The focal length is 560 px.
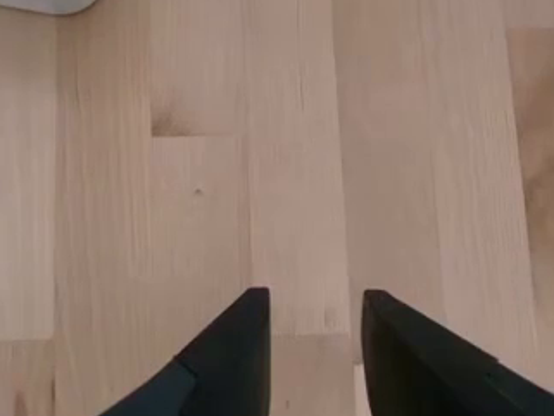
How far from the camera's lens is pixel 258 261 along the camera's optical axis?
0.880 feet

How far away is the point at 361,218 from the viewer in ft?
0.910

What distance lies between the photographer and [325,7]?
0.968ft

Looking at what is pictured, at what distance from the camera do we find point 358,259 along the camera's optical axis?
0.274 meters

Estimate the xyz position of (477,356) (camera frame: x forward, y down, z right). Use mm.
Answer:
(77, 20, 27)

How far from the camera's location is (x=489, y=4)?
0.305 meters

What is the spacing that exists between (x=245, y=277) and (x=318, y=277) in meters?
0.035

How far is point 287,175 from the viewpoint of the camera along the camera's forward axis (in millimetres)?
277

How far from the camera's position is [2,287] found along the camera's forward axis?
0.254 metres

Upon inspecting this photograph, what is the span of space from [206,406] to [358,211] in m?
0.222

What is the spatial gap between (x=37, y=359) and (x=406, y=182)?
7.68 inches

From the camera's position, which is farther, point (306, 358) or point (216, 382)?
point (306, 358)

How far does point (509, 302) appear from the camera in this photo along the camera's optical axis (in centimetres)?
27.7

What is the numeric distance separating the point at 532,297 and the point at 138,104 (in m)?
0.216

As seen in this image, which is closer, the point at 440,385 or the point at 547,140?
the point at 440,385

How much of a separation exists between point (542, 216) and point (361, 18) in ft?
0.450

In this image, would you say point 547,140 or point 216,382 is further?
point 547,140

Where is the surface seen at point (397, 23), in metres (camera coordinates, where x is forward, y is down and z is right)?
(0.297, -0.096, 0.063)

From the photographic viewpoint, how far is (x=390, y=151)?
0.285 metres

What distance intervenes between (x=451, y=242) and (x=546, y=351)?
0.230ft

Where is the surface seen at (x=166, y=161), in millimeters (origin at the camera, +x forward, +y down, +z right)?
(272, -22, -54)
